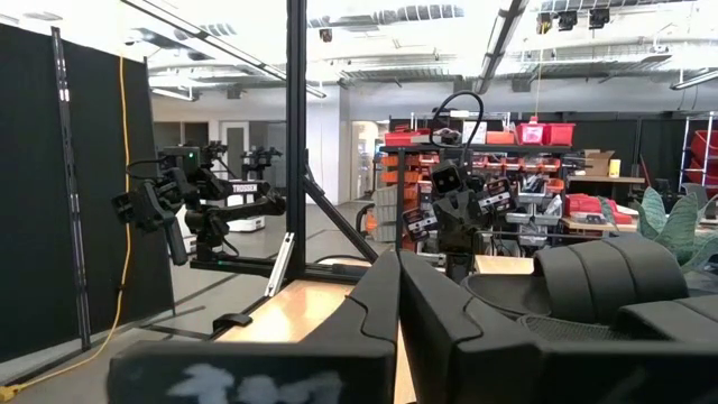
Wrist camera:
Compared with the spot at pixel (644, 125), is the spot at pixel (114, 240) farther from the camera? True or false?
False

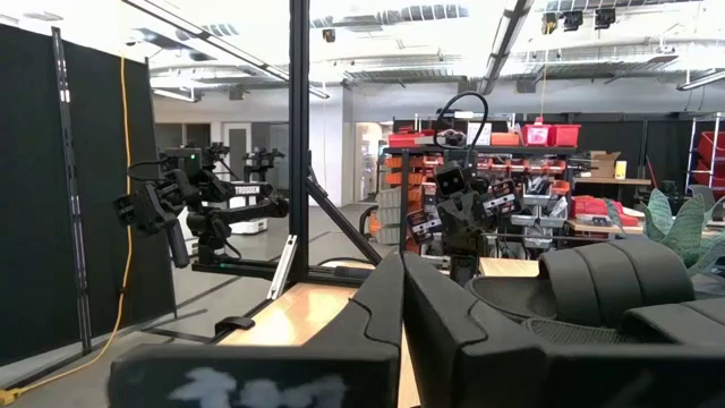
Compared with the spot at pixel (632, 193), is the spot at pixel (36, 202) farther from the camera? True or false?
False

